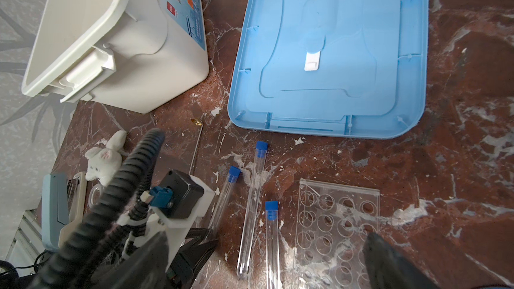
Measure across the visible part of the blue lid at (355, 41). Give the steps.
Real size ≈ 25.6 cm
Edges: (241, 37), (427, 44)
Size in the image = √((427 − 241)² + (44 − 37)²) = 186 px
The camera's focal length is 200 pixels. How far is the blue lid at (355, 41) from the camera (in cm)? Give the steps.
Depth = focal length × real size ÷ size in the image = 200 × 25.6 ÷ 186 = 27.5 cm
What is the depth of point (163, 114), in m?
0.406
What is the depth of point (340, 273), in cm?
20.8
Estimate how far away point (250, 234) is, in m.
0.263
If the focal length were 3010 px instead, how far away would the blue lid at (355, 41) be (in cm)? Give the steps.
Depth = focal length × real size ÷ size in the image = 3010 × 25.6 ÷ 186 = 414.3 cm
